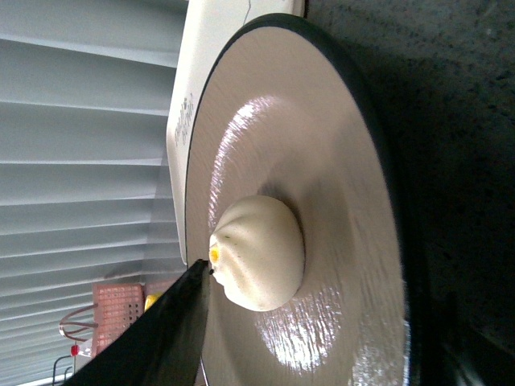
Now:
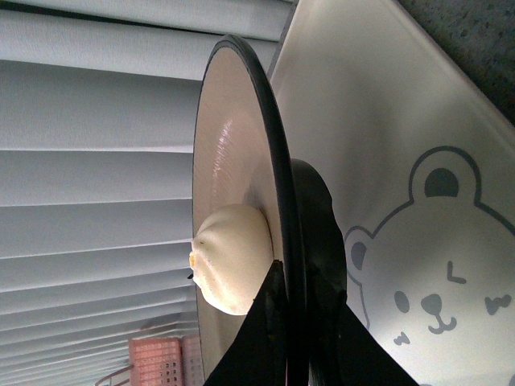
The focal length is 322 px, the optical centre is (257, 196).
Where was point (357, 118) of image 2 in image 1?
out of view
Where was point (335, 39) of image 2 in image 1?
out of view
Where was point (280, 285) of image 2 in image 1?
on the gripper
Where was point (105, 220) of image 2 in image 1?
[69, 133]
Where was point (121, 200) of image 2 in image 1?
[83, 103]
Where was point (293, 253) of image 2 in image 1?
on the gripper
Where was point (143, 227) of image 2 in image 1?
[103, 142]
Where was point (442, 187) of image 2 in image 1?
out of view
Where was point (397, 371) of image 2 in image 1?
on the gripper
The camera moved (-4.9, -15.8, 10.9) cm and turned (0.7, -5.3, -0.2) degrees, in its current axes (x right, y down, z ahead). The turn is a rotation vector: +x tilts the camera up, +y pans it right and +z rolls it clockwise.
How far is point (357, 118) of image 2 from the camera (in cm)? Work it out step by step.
Same point in image 1: out of view, so can't triangulate
Depth ≈ 17.6 cm
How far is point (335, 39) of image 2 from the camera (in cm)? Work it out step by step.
Same point in image 1: out of view, so can't triangulate
Depth ≈ 19.0 cm
